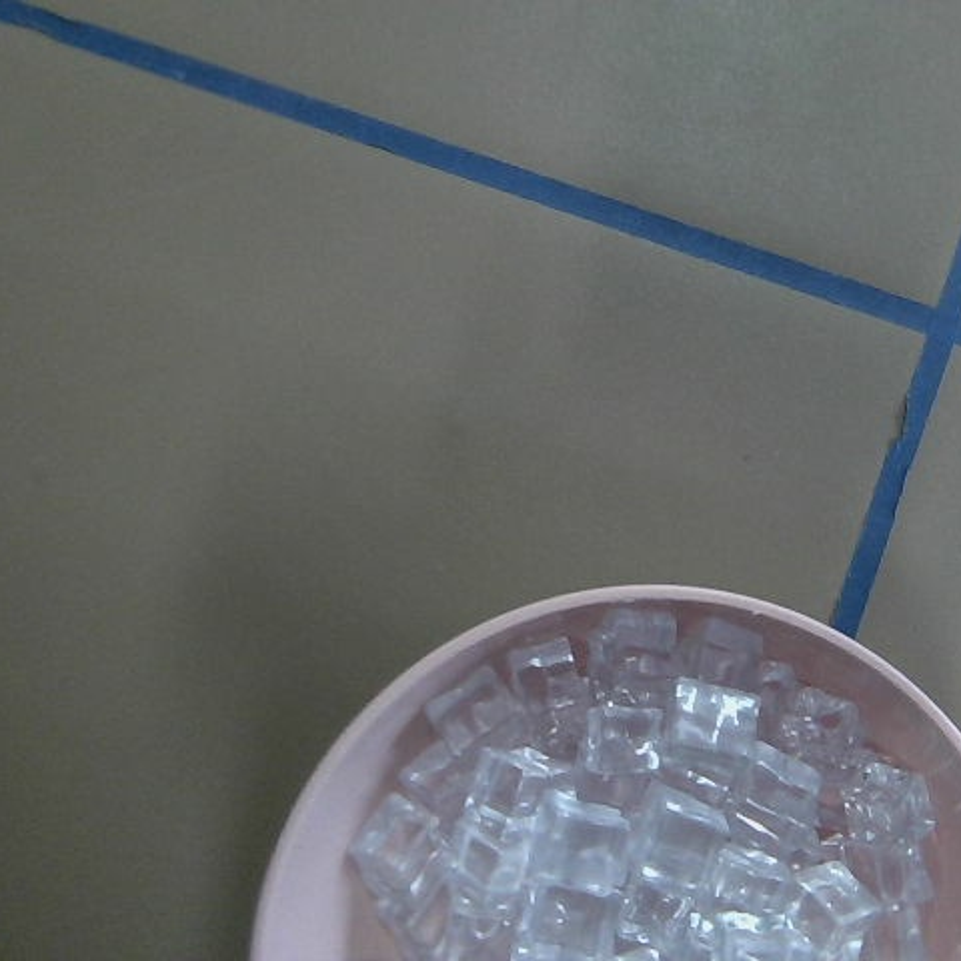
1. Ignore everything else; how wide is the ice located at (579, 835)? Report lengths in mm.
Approx. 27 millimeters.
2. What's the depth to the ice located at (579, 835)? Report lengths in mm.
Approx. 273 millimeters.
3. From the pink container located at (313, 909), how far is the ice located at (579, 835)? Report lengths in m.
Approx. 0.078 meters.
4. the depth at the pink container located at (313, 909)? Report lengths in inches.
Approx. 10.3 inches.
